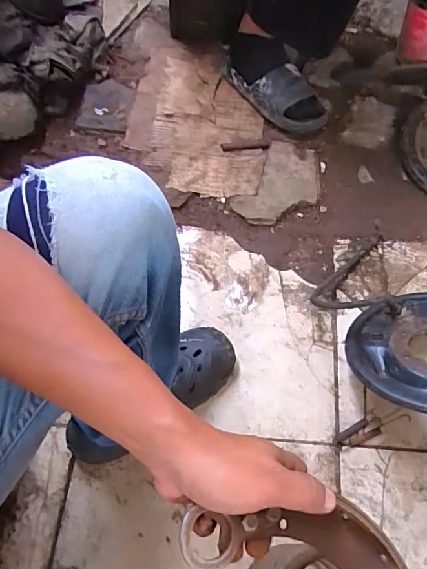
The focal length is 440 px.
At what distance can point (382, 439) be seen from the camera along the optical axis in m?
0.671

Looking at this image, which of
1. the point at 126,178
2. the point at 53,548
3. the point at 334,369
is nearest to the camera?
the point at 126,178

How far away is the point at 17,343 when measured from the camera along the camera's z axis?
282mm

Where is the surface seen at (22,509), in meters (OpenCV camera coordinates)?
(-0.275, 0.330, 0.654)

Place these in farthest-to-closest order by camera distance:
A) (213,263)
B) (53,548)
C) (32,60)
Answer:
(32,60), (213,263), (53,548)

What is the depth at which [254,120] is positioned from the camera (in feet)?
3.277

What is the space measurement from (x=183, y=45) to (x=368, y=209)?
0.625m

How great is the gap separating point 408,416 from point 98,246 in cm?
57.6

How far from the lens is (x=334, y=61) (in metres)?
1.102

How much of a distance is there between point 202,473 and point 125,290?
0.155 metres

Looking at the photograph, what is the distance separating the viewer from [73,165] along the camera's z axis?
0.350m

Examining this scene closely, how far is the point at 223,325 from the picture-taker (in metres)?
0.780

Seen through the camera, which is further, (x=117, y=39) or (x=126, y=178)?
(x=117, y=39)

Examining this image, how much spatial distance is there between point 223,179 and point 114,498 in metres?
0.617

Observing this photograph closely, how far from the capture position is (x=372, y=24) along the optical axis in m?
1.153

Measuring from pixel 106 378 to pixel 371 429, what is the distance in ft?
1.745

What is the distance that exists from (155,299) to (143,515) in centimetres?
39.8

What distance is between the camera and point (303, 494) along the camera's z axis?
28.9cm

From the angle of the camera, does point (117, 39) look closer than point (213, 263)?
No

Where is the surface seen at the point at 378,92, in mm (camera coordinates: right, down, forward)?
(404, -463, 1059)

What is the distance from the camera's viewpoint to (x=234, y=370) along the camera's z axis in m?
0.730

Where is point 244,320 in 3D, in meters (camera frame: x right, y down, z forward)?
(0.058, 0.065, 0.783)

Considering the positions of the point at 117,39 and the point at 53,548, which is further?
the point at 117,39
